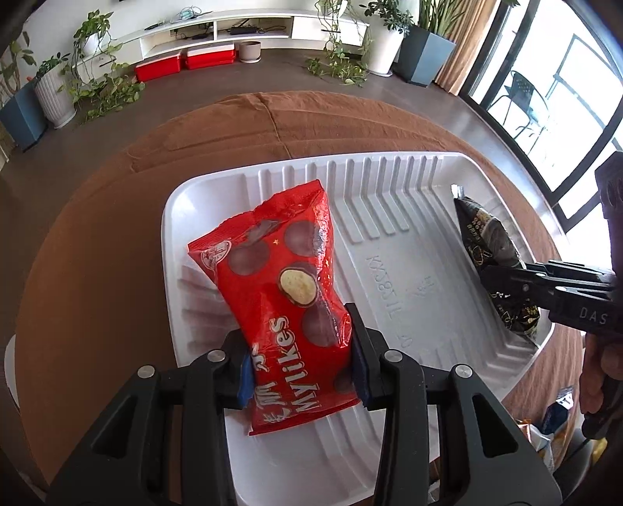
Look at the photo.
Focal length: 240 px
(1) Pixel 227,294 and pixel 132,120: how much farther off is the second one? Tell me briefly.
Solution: Depth difference is 32.0 inches.
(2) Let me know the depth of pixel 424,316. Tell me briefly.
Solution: It's roughly 5.7 inches from the lens.
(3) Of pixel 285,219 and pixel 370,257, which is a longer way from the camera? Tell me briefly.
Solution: Pixel 370,257, I'd say.
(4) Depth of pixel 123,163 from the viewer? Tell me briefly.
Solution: Pixel 123,163 sits about 6.3 inches away.
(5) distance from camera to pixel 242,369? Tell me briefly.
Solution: Roughly 2.8 inches.
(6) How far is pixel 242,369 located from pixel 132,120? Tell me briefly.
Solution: Estimated: 55.8 inches.
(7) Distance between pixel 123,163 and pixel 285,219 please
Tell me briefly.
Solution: Roughly 7.1 inches in a straight line.
